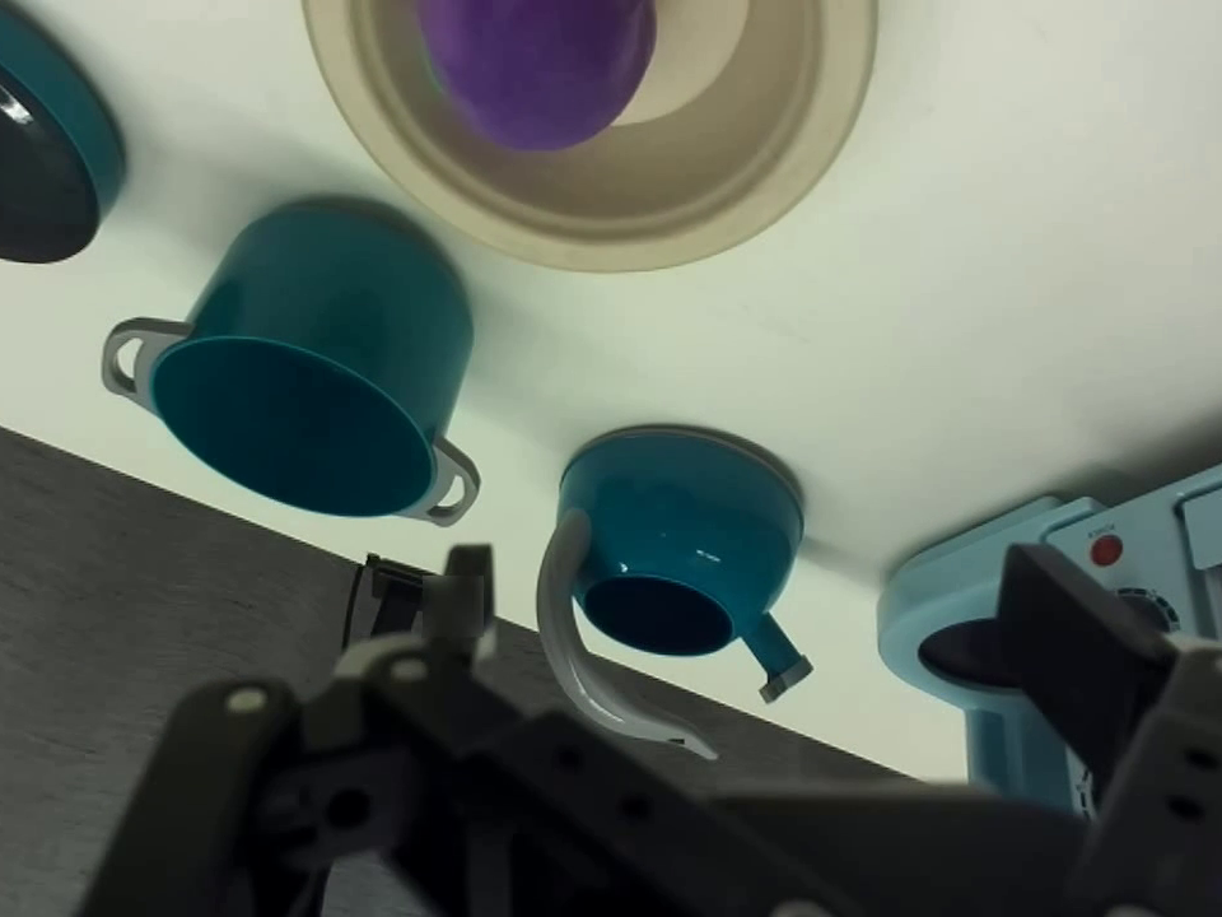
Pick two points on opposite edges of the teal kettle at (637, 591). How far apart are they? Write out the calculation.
True span ≈ 11.3 cm
Endpoints: (536, 596), (784, 585)
Span in pixels = √((784 − 536)² + (596 − 585)²) = 248 px
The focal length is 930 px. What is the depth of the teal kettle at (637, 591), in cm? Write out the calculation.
Distance = focal length × true span / span in pixels = 930 × 11.3 / 248 = 42.4 cm
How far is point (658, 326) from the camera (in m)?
0.384
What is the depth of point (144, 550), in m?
0.786
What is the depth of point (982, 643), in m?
0.452
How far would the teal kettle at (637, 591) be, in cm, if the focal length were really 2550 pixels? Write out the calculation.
Distance = focal length × true span / span in pixels = 2550 × 11.3 / 248 = 116.2 cm
